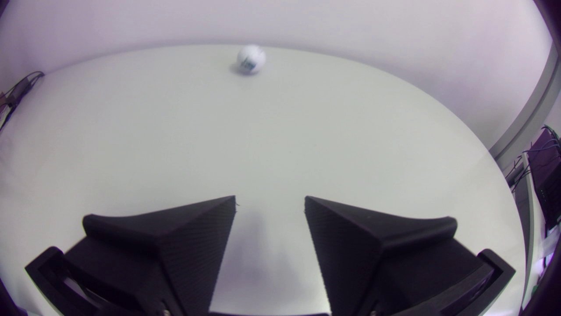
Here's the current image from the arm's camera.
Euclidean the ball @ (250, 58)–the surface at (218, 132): 5.3 inches
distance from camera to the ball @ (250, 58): 10.9 inches
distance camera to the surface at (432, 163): 8.4 inches
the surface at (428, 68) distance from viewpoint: 13.6 inches
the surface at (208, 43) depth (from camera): 14.4 inches
